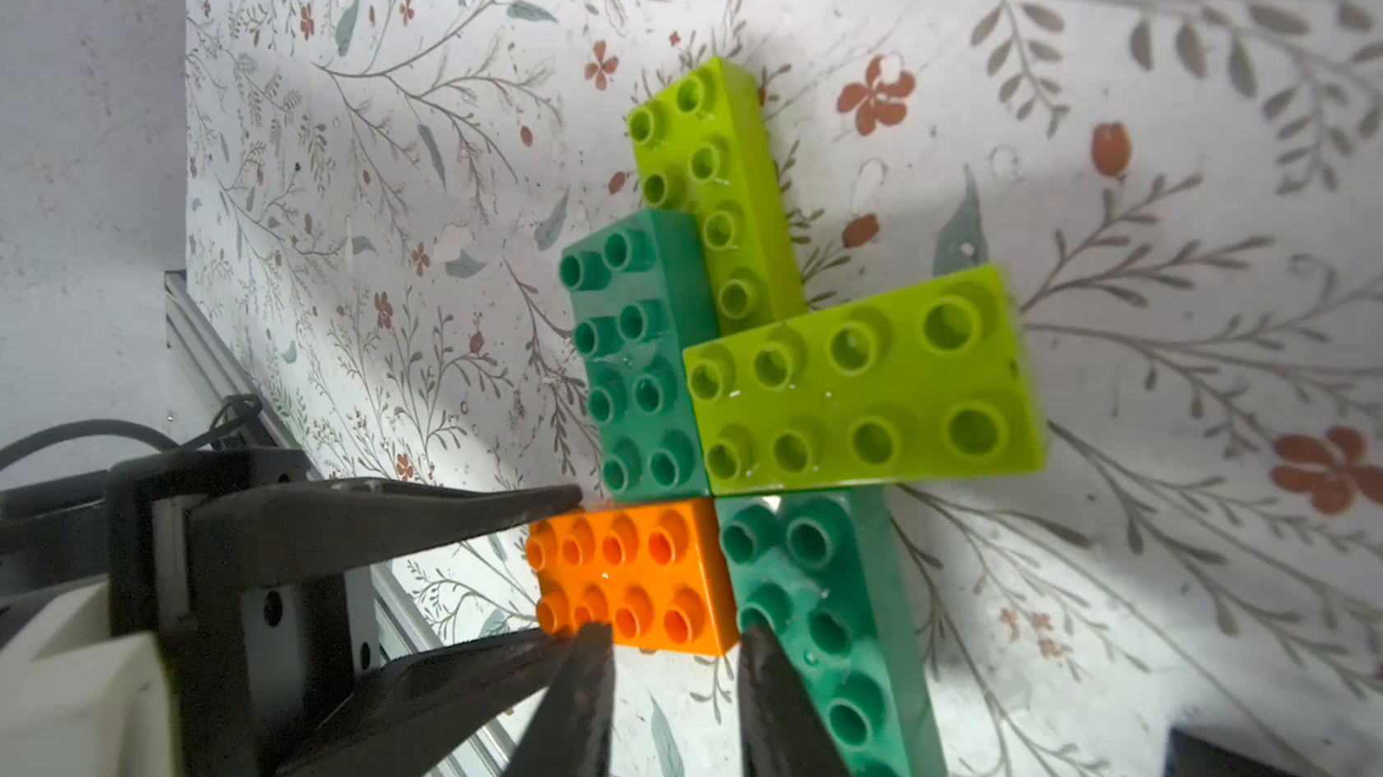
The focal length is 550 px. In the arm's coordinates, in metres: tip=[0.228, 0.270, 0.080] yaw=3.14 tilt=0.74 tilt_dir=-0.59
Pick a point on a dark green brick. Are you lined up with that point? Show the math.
Dark green brick: pixel (832, 629)
Going straight down, the gripper lands at: (751, 599)
Gap right in the picture ≈ 0.016 m
Gap up in the picture ≈ -0.001 m
Picture right, in the arm's axes = (cos(yaw), sin(yaw)) = (cos(3.14), sin(3.14)) = (-1.000, 0.002)
Picture up, in the arm's axes = (-sin(yaw), cos(yaw)) = (-0.002, -1.000)
Move = gap right × picture right + gap up × picture up = 0.016 × (-1.000, 0.002) + (-0.001) × (-0.002, -1.000) = (-0.016, 0.001) m
Goal = tip + move = (0.228, 0.270) + (-0.016, 0.001) = (0.212, 0.271) m
Distance to move = √((-0.016)² + 0.001²) = 0.016 m
Lined up (within 0.02 m)? 0.016 < 0.02, so yes
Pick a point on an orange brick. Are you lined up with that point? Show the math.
Orange brick: pixel (631, 571)
Going straight down, the gripper lands at: (751, 599)
Gap right in the picture ≈ -0.032 m
Gap up in the picture ≈ -0.003 m
Picture right, in the arm's axes = (cos(yaw), sin(yaw)) = (cos(3.14), sin(3.14)) = (-1.000, 0.002)
Picture up, in the arm's axes = (-sin(yaw), cos(yaw)) = (-0.002, -1.000)
Move = gap right × picture right + gap up × picture up = -0.032 × (-1.000, 0.002) + (-0.003) × (-0.002, -1.000) = (0.032, 0.003) m
Goal = tip + move = (0.228, 0.270) + (0.032, 0.003) = (0.260, 0.273) m
Distance to move = √(0.032² + 0.003²) = 0.032 m
Lined up (within 0.02 m)? 0.032 ≥ 0.02, so no
